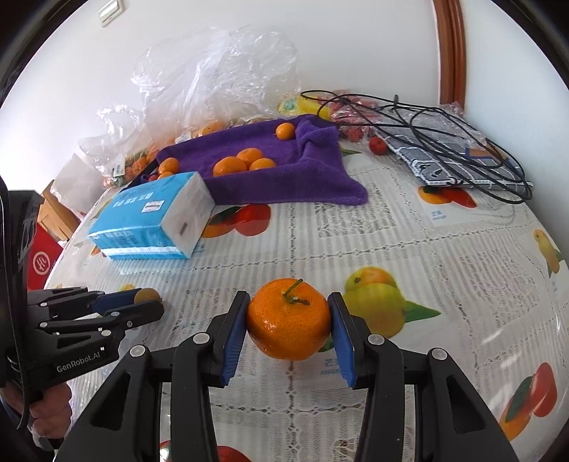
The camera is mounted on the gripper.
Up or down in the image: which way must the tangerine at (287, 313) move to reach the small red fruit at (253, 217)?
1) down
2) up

2) up

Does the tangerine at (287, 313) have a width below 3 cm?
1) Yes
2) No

2) No

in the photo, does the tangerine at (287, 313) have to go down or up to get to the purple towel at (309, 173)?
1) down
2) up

2) up

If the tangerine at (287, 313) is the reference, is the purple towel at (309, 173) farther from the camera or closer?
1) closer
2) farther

2) farther

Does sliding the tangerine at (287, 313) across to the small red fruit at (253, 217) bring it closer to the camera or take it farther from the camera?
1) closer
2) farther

2) farther

